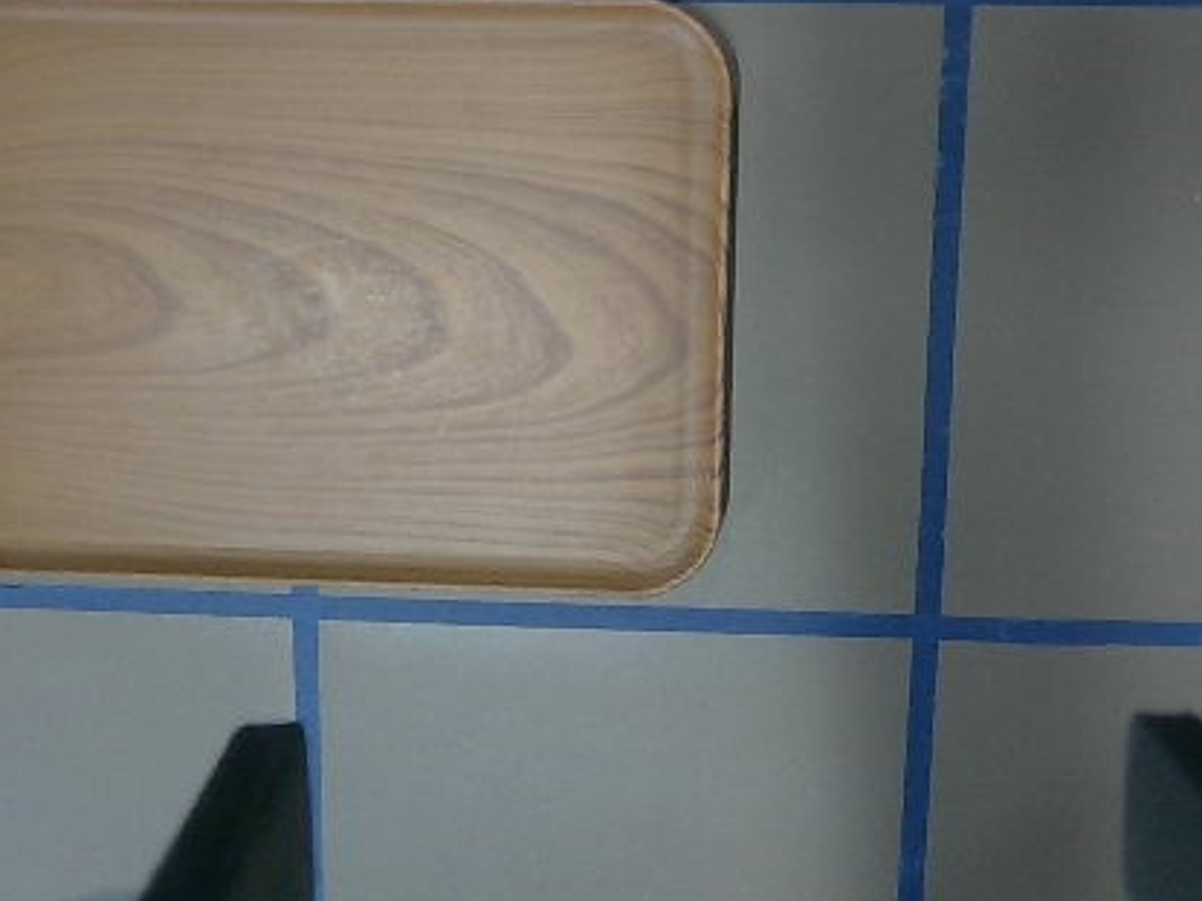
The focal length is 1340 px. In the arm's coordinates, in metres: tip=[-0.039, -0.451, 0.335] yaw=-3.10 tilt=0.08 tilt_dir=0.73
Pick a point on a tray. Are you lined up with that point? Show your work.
Tray: at (302, 288)
Spot straight below the gripper: (693, 286)
Error right in the picture ≈ -0.145 m
Error up in the picture ≈ -0.001 m
Picture right, in the arm's axes = (cos(yaw), sin(yaw)) = (cos(-3.10), sin(-3.10)) = (-0.999, -0.042)
Picture up, in the arm's axes = (-sin(yaw), cos(yaw)) = (0.042, -0.999)
Move = error right × picture right + error up × picture up = -0.145 × (-0.999, -0.042) + (-0.001) × (0.042, -0.999) = (0.145, 0.007) m
New position = tip + move = (-0.039, -0.451) + (0.145, 0.007) = (0.106, -0.444) m
Distance to move = √(0.145² + 0.007²) = 0.145 m
Lined up (within 0.02 m)? 0.145 ≥ 0.02, so no
